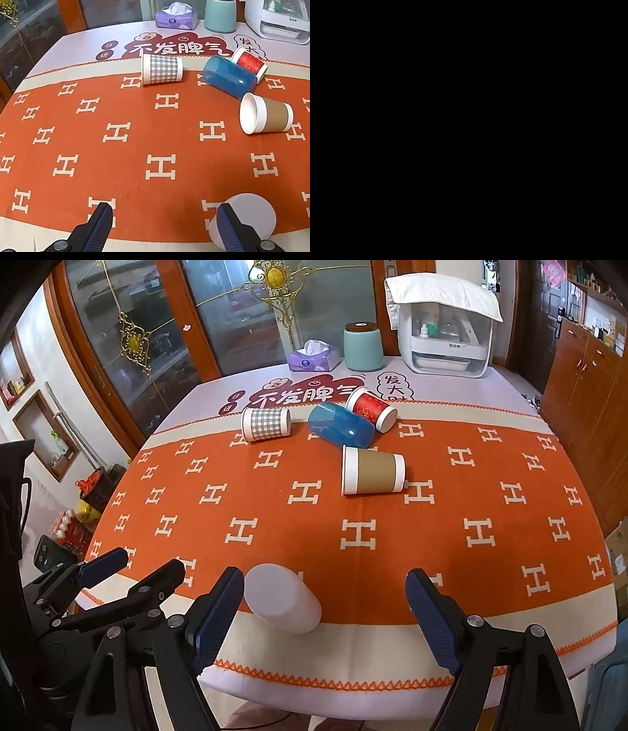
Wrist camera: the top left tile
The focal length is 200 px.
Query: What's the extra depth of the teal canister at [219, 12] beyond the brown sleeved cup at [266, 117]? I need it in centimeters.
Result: 27.5
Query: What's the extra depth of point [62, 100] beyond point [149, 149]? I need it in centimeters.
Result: 12.1
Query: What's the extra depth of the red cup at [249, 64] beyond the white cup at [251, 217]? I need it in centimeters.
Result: 23.2
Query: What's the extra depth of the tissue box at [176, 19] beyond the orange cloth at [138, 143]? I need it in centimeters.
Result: 27.5
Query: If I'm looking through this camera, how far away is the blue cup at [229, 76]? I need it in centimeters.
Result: 38.4
